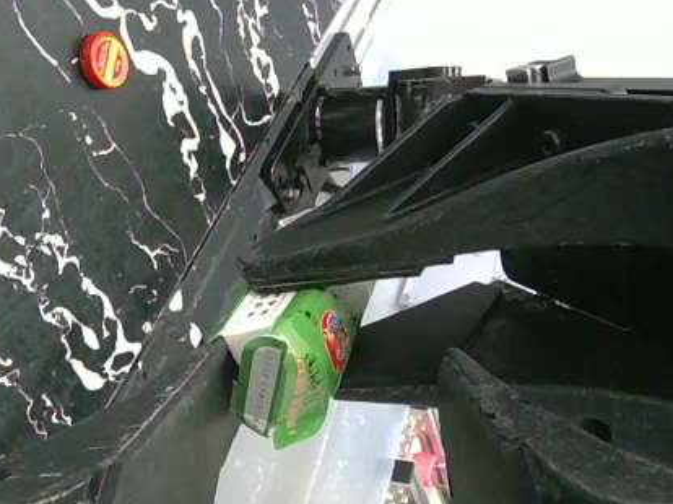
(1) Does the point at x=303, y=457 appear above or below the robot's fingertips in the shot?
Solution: Below.
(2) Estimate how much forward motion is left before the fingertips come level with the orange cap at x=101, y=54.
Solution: 7.5in.
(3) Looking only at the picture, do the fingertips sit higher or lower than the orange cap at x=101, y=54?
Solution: Lower.
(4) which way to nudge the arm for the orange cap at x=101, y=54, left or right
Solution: Left.
